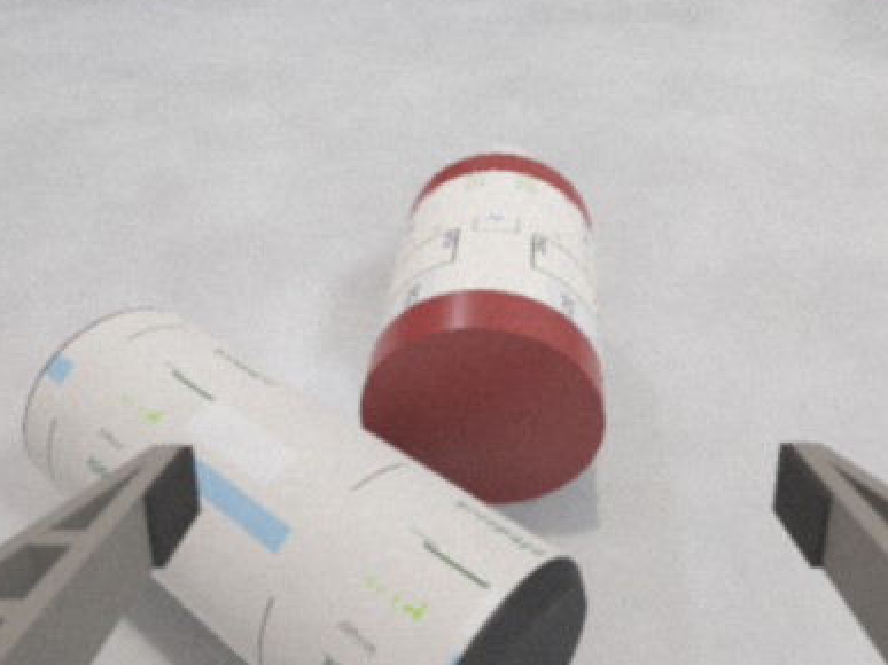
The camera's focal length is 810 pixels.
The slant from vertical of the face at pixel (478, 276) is 86°.
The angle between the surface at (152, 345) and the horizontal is 9°.
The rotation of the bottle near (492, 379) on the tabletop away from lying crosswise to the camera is 84°.
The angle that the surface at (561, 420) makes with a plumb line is 0°.
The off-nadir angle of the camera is 52°.
